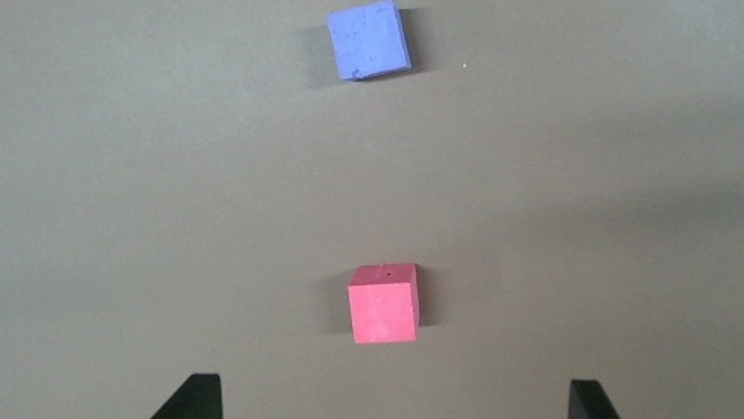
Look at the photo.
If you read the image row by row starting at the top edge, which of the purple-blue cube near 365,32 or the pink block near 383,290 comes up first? the purple-blue cube
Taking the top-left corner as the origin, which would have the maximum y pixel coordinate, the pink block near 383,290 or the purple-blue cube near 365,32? the pink block
